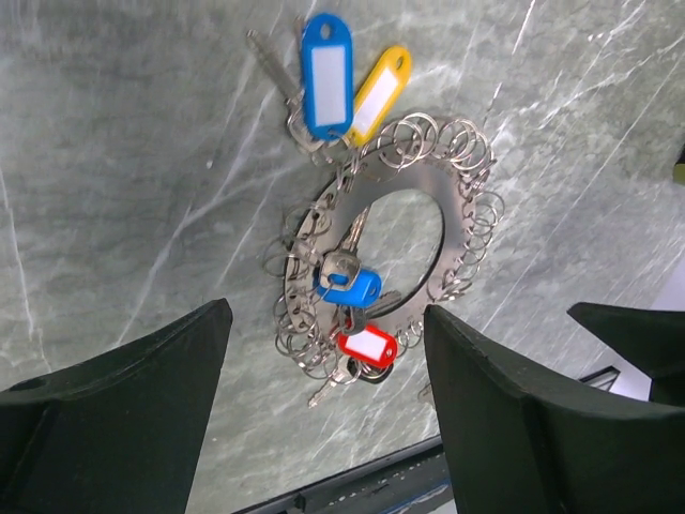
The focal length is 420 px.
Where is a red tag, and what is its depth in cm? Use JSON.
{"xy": [367, 345], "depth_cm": 26.2}
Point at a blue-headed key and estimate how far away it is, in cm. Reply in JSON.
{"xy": [353, 287], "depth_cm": 23.8}
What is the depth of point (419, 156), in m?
0.228
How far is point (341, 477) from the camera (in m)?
0.364
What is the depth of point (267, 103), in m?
0.168
